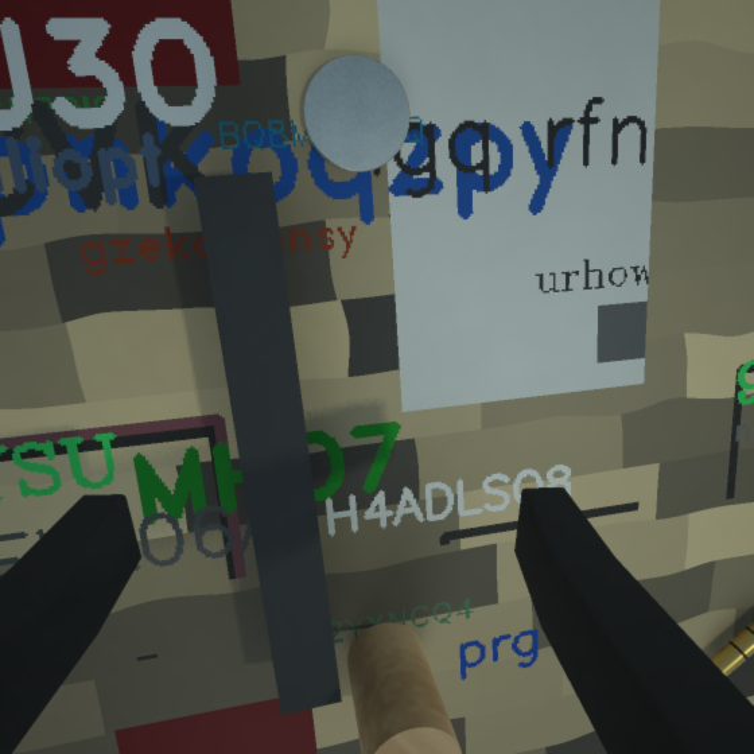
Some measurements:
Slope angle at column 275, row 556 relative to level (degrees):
0
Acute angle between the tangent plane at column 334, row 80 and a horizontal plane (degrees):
0
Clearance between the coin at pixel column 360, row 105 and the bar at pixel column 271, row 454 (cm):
1.3
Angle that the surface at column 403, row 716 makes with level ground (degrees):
90
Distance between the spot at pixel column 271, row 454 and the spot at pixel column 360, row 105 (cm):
8.4
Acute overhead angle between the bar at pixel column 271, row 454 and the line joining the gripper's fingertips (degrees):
85
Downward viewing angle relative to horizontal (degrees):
74
